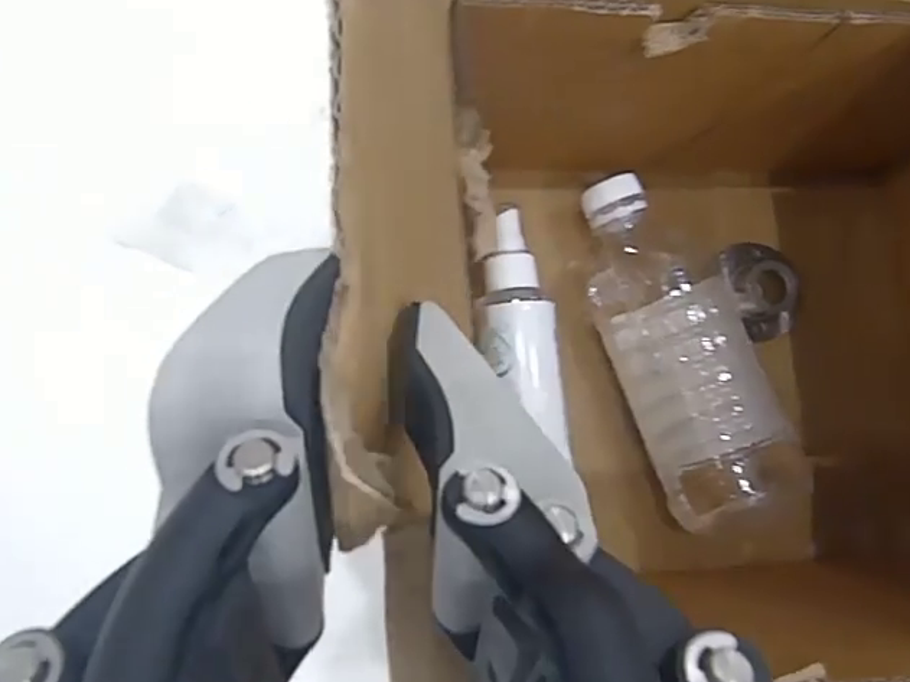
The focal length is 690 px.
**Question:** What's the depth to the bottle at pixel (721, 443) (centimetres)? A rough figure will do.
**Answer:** About 32 cm.

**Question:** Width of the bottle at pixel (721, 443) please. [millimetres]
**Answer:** About 64 mm.

